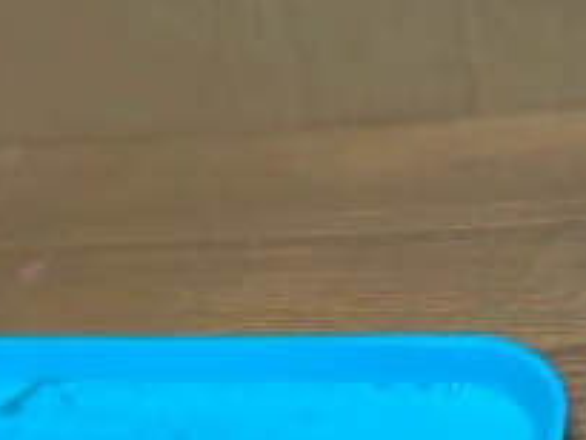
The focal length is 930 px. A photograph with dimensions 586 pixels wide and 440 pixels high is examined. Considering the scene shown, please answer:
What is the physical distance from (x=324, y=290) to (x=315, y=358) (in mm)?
71

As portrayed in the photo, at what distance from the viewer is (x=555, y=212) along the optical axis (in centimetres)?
49.5

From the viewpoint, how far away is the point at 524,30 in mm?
596

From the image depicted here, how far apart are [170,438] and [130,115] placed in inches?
15.39

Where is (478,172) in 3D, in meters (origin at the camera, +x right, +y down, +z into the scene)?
(0.115, -0.029, 0.560)

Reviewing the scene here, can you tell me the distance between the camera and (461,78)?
63.0cm

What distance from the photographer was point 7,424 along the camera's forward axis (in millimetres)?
454

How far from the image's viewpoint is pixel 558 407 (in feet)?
1.12

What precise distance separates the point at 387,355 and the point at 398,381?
0.01 m

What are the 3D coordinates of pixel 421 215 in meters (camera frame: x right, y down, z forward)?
(0.075, -0.003, 0.530)

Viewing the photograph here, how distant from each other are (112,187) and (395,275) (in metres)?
0.27

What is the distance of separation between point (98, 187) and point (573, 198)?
0.34 metres

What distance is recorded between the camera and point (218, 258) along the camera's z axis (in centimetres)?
54.7

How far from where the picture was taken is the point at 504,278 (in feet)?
1.49

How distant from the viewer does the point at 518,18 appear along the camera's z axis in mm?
594

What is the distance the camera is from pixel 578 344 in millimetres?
395

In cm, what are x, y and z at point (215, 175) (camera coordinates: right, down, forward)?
(-5.0, -3.1, 65.2)

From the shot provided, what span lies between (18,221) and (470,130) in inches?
12.36
